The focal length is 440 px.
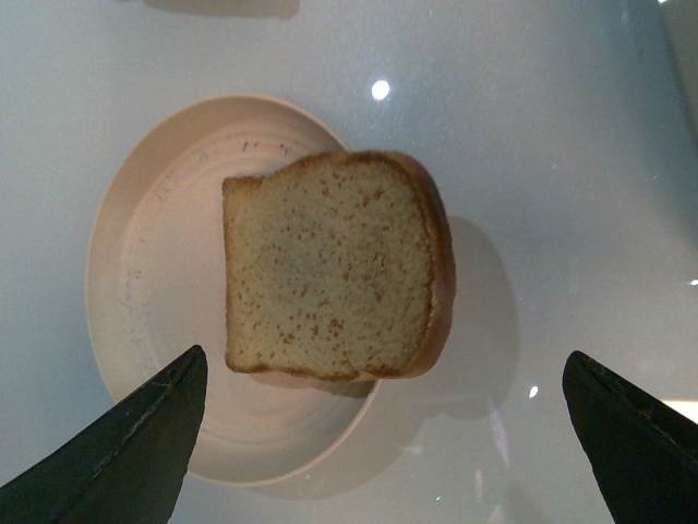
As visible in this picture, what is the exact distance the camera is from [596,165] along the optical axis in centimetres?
20.7

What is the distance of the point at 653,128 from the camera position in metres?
0.20

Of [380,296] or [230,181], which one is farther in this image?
[230,181]

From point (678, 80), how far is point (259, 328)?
0.761ft

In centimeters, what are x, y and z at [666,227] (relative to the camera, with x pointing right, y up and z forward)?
(14.3, 1.8, 19.4)

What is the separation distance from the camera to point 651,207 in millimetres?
197

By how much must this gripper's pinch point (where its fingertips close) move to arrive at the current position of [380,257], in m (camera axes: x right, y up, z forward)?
(0.005, 0.027, 0.083)

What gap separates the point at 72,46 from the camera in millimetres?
368

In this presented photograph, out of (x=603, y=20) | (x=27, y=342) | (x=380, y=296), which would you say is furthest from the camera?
(x=27, y=342)

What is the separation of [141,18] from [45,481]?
0.38 m

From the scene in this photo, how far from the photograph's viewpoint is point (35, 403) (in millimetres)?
350

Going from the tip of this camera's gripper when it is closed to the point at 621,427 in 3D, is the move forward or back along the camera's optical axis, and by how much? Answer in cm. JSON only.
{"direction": "back", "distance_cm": 1.9}

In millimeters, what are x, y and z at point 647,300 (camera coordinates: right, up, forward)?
(135, -15, 195)

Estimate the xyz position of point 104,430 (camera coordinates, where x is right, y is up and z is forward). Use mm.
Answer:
(-40, -27, 71)

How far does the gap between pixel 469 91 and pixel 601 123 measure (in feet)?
0.22

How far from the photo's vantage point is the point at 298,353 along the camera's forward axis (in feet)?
0.70

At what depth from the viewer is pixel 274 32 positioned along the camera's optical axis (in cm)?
28.4

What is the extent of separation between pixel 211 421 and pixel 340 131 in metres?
0.19

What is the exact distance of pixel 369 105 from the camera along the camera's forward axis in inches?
10.02

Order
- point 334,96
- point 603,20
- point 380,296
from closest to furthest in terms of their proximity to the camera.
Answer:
point 380,296
point 603,20
point 334,96

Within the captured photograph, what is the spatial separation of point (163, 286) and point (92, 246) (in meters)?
0.05

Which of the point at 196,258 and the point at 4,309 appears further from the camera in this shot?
the point at 4,309

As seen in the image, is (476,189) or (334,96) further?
(334,96)

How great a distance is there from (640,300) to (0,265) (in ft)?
1.58

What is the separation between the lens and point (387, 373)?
0.587 ft

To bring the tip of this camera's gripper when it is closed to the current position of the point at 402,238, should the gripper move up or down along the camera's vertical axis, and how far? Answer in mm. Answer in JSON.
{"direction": "up", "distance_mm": 34}

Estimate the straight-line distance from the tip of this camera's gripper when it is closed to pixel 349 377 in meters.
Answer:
0.10
